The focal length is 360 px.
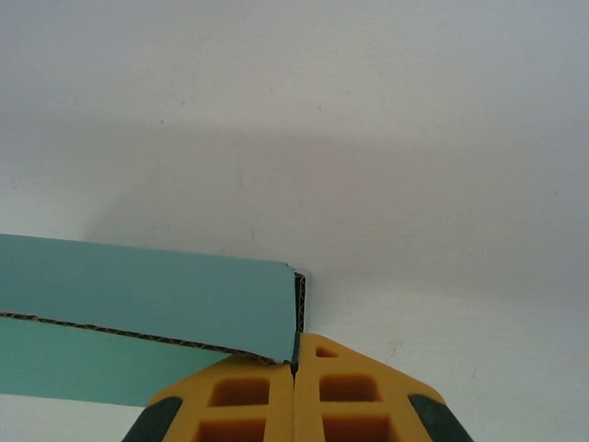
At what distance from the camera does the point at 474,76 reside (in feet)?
0.698

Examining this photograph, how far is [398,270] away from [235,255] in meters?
0.094

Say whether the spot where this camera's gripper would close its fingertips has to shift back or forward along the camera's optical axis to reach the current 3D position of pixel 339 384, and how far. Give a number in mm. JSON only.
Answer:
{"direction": "back", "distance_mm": 21}

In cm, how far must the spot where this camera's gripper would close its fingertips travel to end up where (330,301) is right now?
10.7

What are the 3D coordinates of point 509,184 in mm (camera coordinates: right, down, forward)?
(118, -20, 198)

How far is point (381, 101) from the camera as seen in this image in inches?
8.57

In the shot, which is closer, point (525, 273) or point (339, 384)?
point (339, 384)

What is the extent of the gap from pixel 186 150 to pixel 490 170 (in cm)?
18.2

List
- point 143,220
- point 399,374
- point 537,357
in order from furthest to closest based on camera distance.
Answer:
point 143,220, point 537,357, point 399,374

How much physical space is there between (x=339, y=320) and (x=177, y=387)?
0.456ft

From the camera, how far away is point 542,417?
0.175 m

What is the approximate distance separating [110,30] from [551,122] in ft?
0.963

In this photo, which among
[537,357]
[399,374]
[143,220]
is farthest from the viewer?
[143,220]

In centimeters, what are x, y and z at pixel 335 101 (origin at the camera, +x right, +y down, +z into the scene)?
(2.4, -7.3, 22.1)

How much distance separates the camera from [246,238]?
212 millimetres

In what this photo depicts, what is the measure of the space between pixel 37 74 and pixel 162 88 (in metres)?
0.099

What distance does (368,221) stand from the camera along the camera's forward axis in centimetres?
20.5

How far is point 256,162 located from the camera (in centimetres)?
22.1

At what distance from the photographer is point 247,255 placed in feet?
0.690

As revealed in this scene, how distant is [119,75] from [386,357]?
0.816 ft

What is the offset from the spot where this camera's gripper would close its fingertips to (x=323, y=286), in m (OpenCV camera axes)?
(0.014, 0.001, 0.107)

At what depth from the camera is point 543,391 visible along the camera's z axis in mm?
177

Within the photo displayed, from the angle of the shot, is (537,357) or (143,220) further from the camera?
(143,220)

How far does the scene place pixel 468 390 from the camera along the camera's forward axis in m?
0.181

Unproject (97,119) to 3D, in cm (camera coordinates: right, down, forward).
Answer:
(-13.5, -6.9, 24.2)

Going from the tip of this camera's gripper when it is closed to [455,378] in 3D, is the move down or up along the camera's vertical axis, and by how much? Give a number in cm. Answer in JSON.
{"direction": "down", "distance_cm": 4.6}
